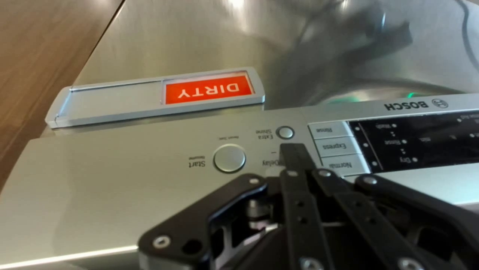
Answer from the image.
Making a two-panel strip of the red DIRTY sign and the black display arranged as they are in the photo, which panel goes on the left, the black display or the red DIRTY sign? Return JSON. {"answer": "the red DIRTY sign"}
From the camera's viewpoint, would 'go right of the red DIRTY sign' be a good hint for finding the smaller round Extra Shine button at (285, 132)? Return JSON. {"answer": "yes"}
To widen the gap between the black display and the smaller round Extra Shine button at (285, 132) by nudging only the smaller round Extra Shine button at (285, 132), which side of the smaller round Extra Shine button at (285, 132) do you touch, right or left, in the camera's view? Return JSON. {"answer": "right"}
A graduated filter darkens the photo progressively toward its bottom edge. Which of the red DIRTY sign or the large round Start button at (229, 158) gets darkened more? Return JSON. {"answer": "the large round Start button"}
